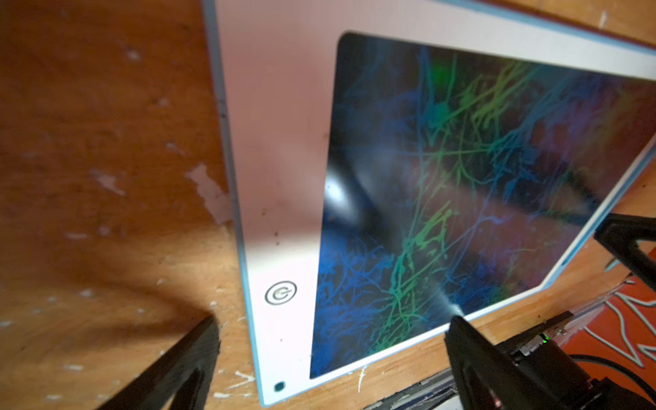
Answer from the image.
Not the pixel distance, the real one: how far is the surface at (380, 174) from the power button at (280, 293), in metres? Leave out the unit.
0.060
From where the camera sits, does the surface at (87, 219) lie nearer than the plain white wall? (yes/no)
not in view
